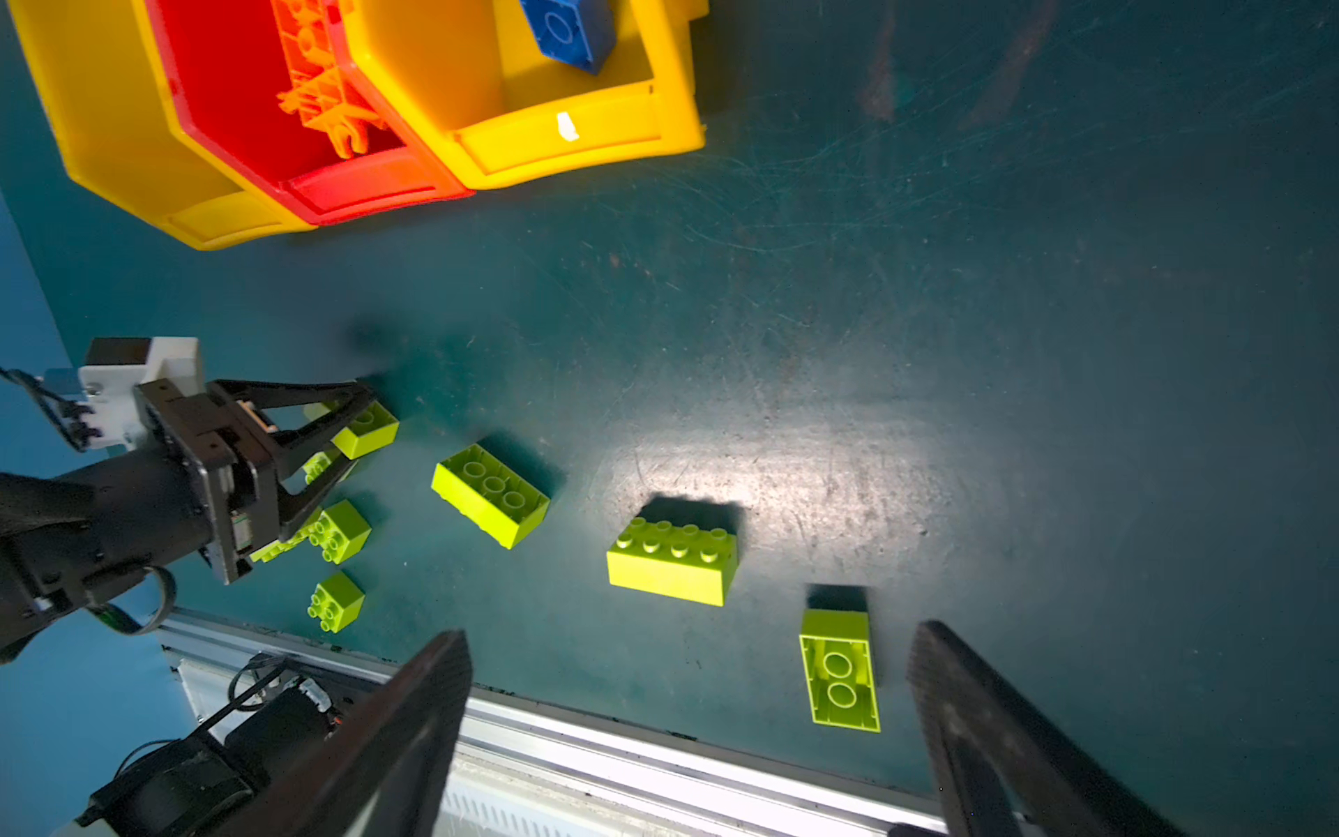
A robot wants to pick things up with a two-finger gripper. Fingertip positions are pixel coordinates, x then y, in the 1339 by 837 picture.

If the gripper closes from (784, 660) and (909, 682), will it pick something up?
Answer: Yes

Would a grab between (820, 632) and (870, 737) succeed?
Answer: No

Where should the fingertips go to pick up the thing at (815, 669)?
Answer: [[789, 647], [895, 658]]

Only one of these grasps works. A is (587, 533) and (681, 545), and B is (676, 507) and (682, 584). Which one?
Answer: B

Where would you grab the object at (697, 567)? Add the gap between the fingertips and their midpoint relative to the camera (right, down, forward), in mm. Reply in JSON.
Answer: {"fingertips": [[619, 512], [746, 588]], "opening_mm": 80, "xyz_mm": [4, 84, 261]}

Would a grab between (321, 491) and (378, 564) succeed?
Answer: Yes

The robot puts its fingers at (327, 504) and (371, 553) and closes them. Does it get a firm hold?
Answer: Yes

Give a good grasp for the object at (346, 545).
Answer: [[319, 504], [380, 555]]

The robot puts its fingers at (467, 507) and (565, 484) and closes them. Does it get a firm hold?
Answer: Yes

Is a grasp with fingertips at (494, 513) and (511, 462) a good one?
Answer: Yes

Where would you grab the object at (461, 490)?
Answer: [[457, 444], [549, 531]]

